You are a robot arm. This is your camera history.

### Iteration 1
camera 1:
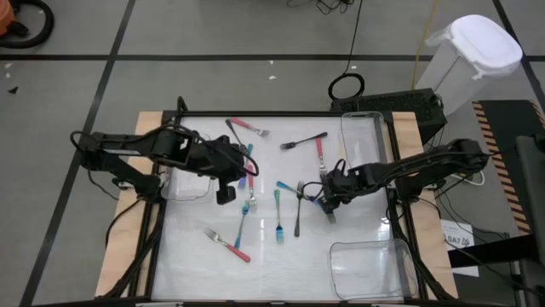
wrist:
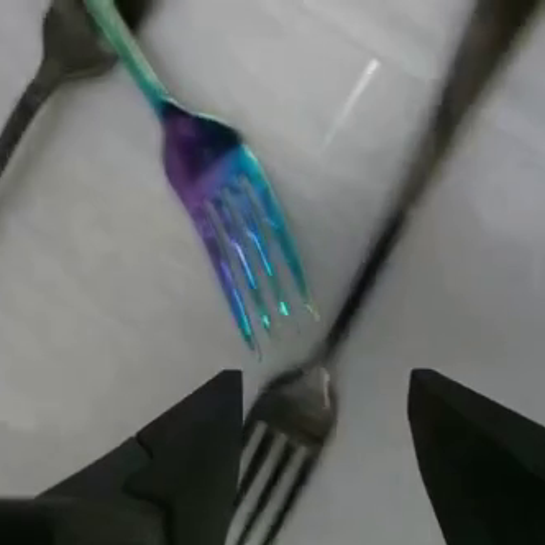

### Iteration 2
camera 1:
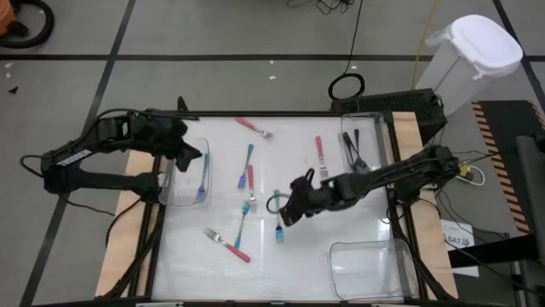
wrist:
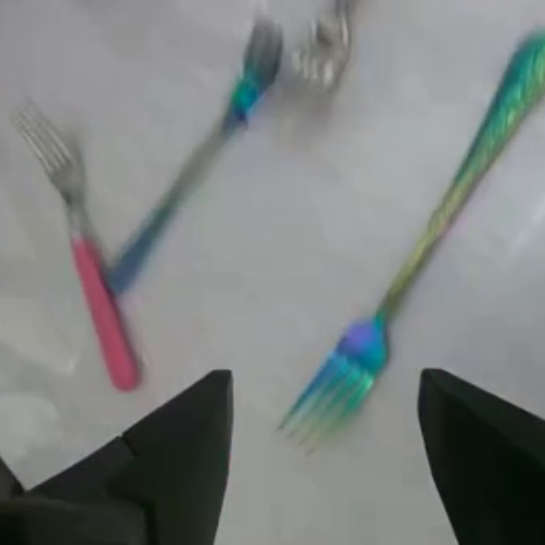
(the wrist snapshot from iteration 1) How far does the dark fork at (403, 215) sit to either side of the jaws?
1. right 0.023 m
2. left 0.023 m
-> 1.
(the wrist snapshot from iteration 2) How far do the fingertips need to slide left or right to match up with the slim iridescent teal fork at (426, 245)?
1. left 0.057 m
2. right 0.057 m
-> 2.
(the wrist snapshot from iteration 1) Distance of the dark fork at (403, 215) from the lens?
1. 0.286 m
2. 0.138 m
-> 2.
